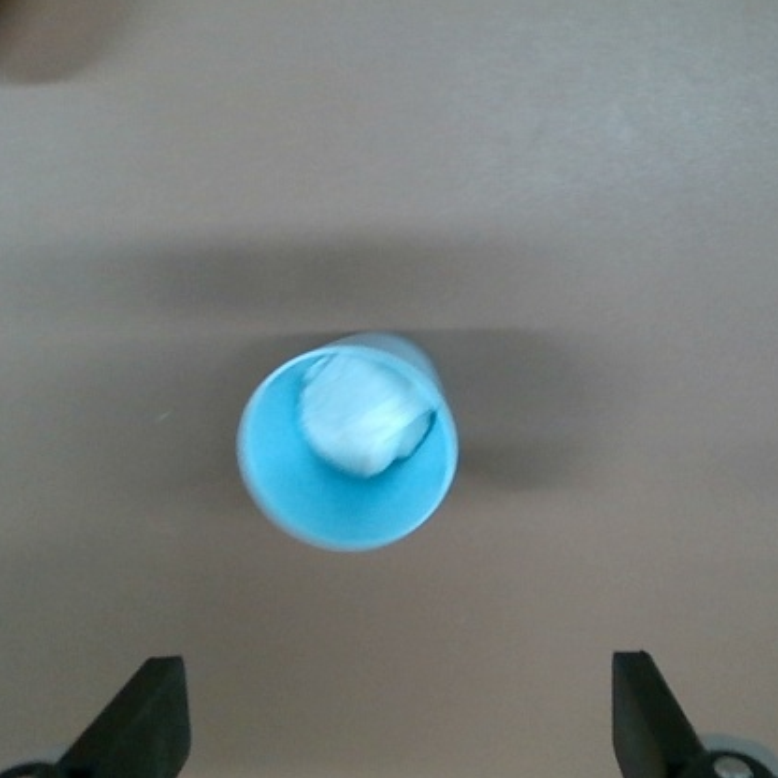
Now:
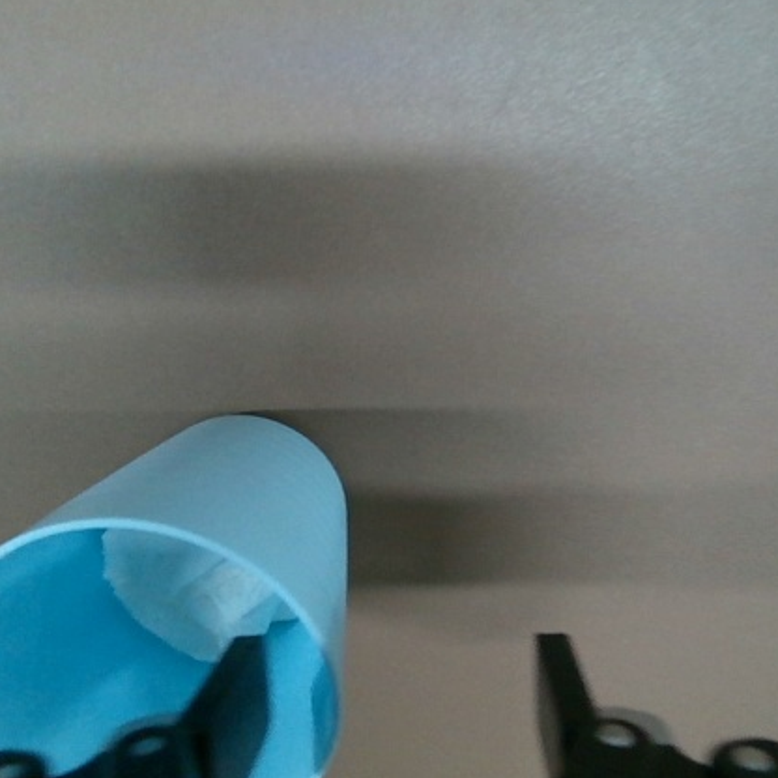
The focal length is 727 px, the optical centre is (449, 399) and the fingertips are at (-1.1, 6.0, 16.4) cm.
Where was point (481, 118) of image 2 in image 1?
[521, 150]
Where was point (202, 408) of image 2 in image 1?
[351, 329]
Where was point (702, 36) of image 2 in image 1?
[650, 100]
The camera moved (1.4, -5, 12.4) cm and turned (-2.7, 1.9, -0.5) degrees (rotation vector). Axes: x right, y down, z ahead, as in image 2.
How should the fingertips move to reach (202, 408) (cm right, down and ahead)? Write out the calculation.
Match in image 1: (351, 329)
Lens distortion: small
Corrected for the turn = (351, 329) rotated by (2.7, -1.9, 0.5) degrees = (326, 293)
Shift in x = 326 - 202 = 124 px
Pixels from centre = 326 - 449 = -123 px
Depth = (focal length · move right - pixels from centre · move ahead) / shift = (727 · 1.4 - (-123) · 12.4) / 124 = (1017.8 - (-1525.2)) / 124 = 2543 / 124 = 20.5 cm
Right of the camera = (x - centre x) · depth / focal length = (202 - 449) · 20.5 / 727 = -7.0 cm
Down from the camera = (y - centre y) · depth / focal length = (408 - 399) · 20.5 / 727 = 0.3 cm
From the fingertips = (right, down, depth) - fingertips = (-7.0, 0.3, 20.5) - (-1.1, 6.0, 16.4) = (-5.9, -5.7, 4.1) cm
Between the fingers? no
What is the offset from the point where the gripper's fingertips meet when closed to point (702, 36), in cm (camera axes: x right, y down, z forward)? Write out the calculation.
Match in image 1: (650, 100)
Lens distortion: small
Corrected for the turn = (650, 100) rotated by (2.7, -1.9, 0.5) degrees = (631, 64)
Shift in x = 631 - 702 = -71 px
Pixels from centre = 631 - 449 = 182 px
Depth = (focal length · move right - pixels from centre · move ahead) / shift = (727 · 1.4 - 182 · 12.4) / (-71) = (1017.8 - 2256.8) / (-71) = -1239 / (-71) = 17.5 cm
Right of the camera ≈ 6.2 cm
Down from the camera ≈ -8.9 cm
From the fingertips = (right, down, depth) - fingertips = (6.2, -8.9, 17.5) - (-1.1, 6.0, 16.4) = (7.3, -14.9, 1.1) cm
Between the fingers? no
